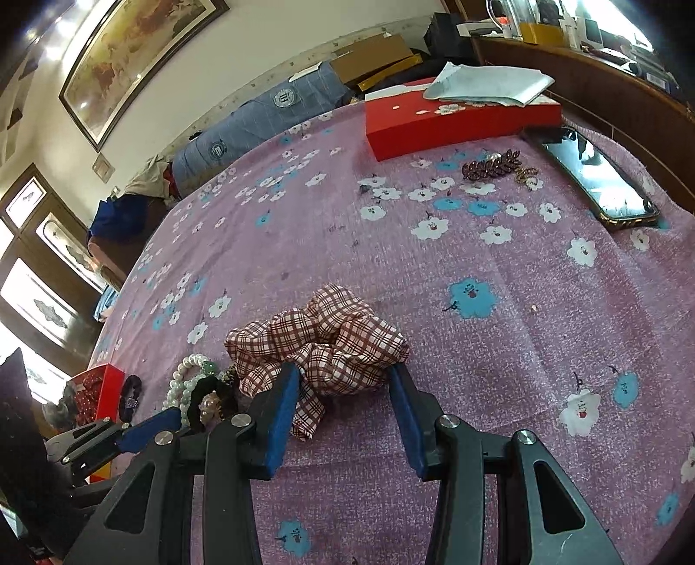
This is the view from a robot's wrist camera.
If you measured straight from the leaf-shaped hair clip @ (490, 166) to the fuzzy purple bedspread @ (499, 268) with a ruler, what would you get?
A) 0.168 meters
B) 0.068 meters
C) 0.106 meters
C
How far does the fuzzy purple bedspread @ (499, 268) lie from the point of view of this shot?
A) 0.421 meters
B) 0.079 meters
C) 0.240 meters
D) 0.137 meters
D
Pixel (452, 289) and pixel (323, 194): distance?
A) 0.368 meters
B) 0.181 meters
B
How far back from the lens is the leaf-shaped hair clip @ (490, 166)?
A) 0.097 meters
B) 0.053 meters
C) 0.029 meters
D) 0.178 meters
D
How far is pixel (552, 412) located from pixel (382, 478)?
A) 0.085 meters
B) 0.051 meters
A
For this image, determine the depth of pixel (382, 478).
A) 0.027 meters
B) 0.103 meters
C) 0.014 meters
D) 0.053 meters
B
